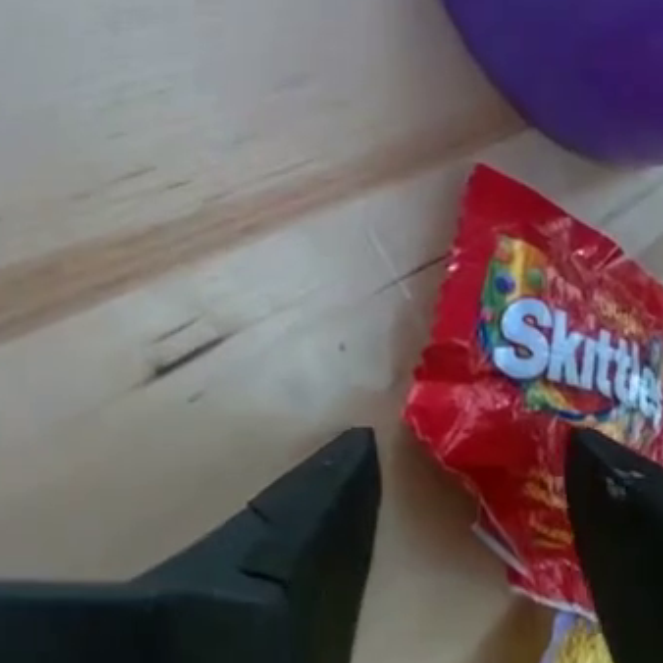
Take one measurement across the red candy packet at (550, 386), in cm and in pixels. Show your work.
Real size ≈ 6.4 cm
Opposite edges: (502, 558), (594, 232)
Apparent size = √((594 - 502)² + (558 - 232)²) = 339 px
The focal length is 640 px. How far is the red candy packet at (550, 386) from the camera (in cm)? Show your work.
Depth = focal length · real size / apparent size = 640 · 6.4 / 339 = 12.1 cm
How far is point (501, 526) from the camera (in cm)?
10.9
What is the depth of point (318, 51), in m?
0.10
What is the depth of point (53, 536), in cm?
8.4
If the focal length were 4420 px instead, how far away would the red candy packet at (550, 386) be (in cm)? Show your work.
Depth = focal length · real size / apparent size = 4420 · 6.4 / 339 = 83.4 cm
